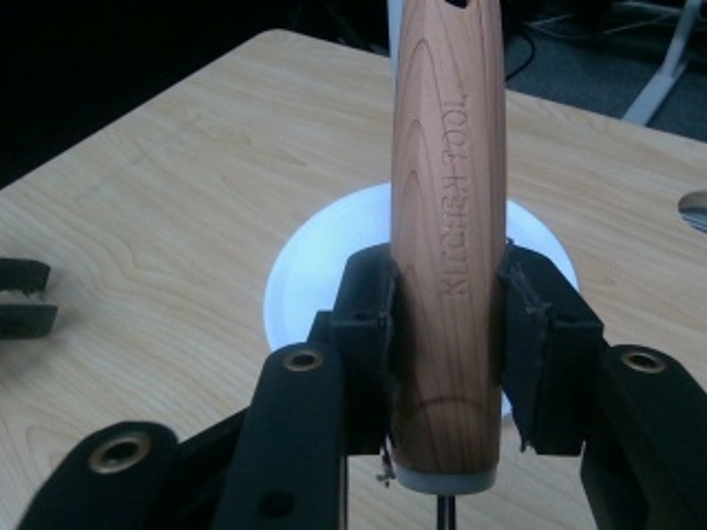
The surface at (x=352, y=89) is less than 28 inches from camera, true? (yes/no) Yes
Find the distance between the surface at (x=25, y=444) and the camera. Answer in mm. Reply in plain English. The surface at (x=25, y=444) lies at roughly 304 millimeters from the camera.
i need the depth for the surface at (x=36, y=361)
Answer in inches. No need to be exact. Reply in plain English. The surface at (x=36, y=361) has a depth from the camera of 14 inches.
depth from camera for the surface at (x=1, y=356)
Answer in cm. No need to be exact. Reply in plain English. Seen from the camera, the surface at (x=1, y=356) lies at a depth of 35 centimeters.
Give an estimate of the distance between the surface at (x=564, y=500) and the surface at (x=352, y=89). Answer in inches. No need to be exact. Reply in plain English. The surface at (x=352, y=89) lies at a distance from the surface at (x=564, y=500) of about 17 inches.
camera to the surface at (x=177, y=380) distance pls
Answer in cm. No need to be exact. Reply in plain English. Measured from the camera, the surface at (x=177, y=380) is 32 centimeters away.
